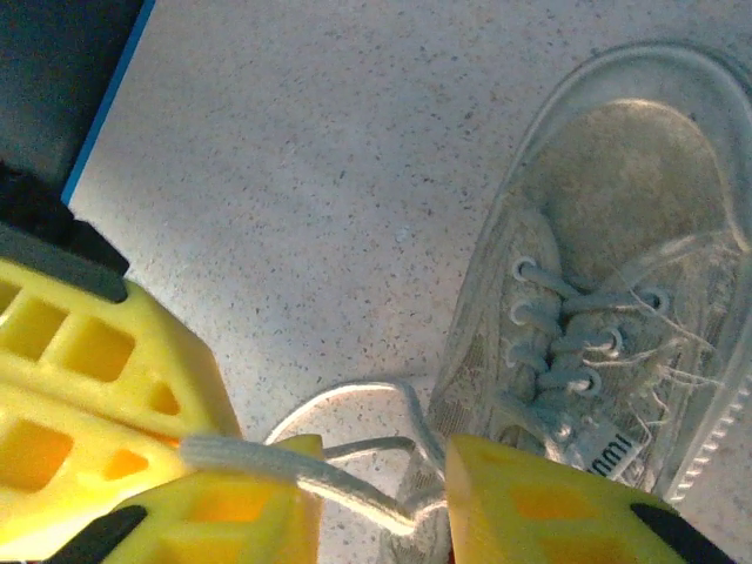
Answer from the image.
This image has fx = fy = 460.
Q: How far away along the pointing direction is the shoe at (x=588, y=295) from the gripper fingertips?
A: Around 58 mm.
Q: What left/right and up/down correction puts the shoe at (x=588, y=295) dead ahead of the jaws?
A: Right 63 mm, then up 7 mm.
